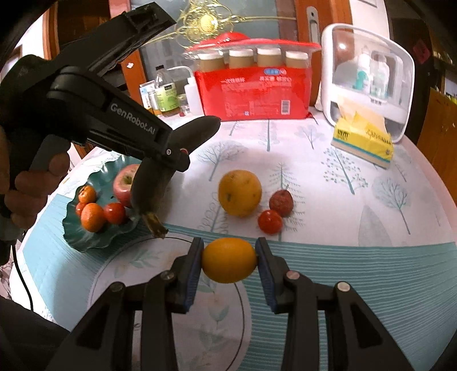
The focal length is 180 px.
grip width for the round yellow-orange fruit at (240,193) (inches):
2.0
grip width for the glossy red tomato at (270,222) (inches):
1.1
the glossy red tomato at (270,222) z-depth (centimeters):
18.0
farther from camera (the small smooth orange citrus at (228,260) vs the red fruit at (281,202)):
red fruit
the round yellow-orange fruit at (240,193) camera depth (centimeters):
18.6
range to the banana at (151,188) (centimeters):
13.8
